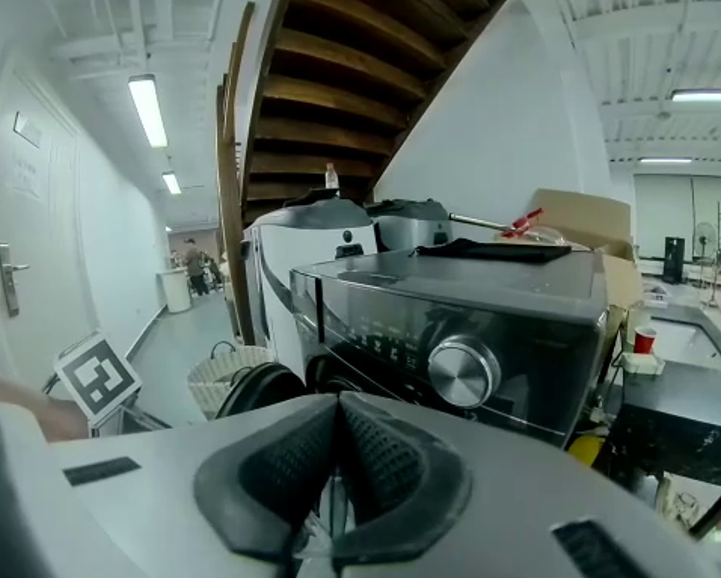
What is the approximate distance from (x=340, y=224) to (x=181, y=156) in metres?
3.49

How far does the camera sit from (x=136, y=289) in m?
2.12

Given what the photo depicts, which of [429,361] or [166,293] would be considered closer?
[429,361]

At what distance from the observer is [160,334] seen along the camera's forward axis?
2236 mm

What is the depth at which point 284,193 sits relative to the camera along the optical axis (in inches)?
68.78

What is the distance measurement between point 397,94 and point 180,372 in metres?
2.75

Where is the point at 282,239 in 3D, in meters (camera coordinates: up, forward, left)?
(0.197, 0.857, 0.307)

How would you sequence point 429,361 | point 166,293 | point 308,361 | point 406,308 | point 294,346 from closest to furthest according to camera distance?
point 429,361 < point 406,308 < point 308,361 < point 294,346 < point 166,293

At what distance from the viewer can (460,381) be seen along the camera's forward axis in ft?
0.62

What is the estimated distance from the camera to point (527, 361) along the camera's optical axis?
0.520 ft

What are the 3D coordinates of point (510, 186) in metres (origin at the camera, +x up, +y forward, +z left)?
(0.649, 1.267, -0.981)

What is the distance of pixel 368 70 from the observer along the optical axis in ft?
3.47

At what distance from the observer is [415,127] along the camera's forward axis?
157.9 cm

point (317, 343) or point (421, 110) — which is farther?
point (421, 110)

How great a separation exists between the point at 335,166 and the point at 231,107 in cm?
93.7

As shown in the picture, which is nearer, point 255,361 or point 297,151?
point 255,361

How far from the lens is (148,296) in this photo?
8.184 ft

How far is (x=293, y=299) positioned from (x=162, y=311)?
3.95 m

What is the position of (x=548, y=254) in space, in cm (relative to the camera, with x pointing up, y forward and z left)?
(6.2, 36.9, -35.8)

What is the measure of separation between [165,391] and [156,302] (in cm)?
235.3

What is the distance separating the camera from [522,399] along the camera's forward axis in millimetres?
162

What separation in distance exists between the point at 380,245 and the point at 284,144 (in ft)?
3.18

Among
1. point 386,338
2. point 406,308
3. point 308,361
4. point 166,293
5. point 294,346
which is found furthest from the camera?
point 166,293
